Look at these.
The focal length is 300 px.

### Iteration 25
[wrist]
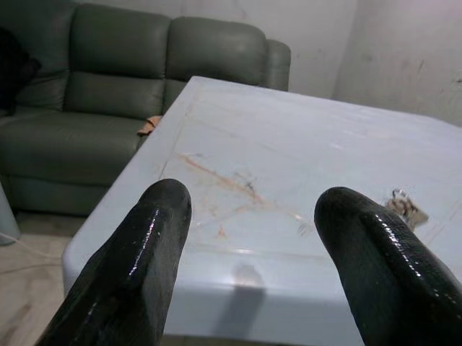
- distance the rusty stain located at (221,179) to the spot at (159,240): 21.6 cm
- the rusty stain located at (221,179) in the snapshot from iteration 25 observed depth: 28.3 cm

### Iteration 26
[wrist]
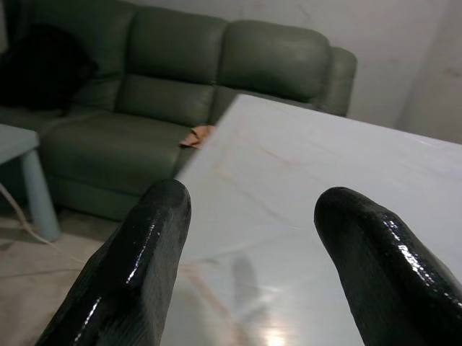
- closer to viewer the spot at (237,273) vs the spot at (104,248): the spot at (104,248)
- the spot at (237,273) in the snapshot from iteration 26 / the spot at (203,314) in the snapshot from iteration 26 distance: 4.3 cm
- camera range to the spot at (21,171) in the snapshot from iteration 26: 104.3 cm
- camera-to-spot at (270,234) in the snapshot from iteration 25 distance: 21.6 cm
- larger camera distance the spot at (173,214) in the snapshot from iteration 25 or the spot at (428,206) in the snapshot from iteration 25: the spot at (428,206) in the snapshot from iteration 25
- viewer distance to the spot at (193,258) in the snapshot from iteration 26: 22.1 cm
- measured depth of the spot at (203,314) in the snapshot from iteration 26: 18.1 cm
